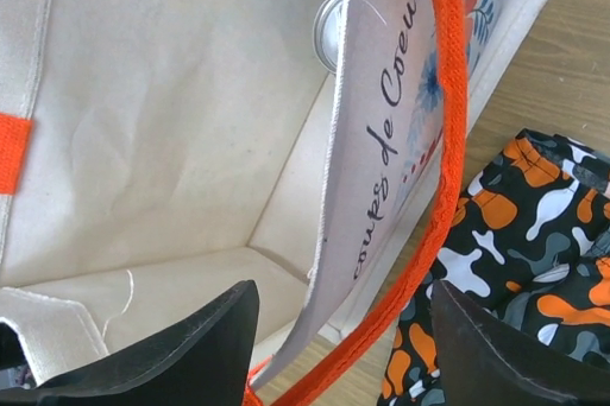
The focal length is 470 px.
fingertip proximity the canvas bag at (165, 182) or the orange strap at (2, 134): The orange strap
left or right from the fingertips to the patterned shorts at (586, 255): Right
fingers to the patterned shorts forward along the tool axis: 9.8 centimetres
